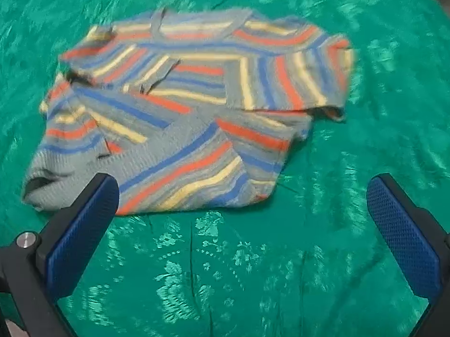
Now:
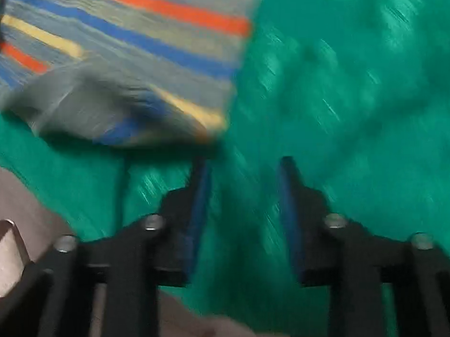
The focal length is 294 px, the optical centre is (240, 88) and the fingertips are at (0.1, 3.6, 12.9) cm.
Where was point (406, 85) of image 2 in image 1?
[370, 251]
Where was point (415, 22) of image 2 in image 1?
[367, 212]
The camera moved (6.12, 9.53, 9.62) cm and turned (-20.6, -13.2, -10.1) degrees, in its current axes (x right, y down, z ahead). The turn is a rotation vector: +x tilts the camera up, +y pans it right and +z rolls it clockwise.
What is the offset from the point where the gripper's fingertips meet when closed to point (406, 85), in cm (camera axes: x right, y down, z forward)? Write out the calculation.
In image 1: (370, 251)
Lens distortion: too large to triangulate
Depth ≈ 14.2 cm
Right of the camera ≈ 9.1 cm
Down from the camera ≈ -0.2 cm
Offset = (right, down, depth) - fingertips = (9.1, -0.2, 14.2) - (0.1, 3.6, 12.9) = (9.0, -3.8, 1.3) cm
Is that point where the fingertips would close? no
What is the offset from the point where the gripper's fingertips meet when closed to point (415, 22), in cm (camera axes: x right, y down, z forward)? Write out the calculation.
In image 1: (367, 212)
Lens distortion: too large to triangulate
Depth ≈ 15.6 cm
Right of the camera ≈ 10.9 cm
Down from the camera ≈ -4.1 cm
Offset = (right, down, depth) - fingertips = (10.9, -4.1, 15.6) - (0.1, 3.6, 12.9) = (10.8, -7.7, 2.7) cm
Is that point where the fingertips would close? no
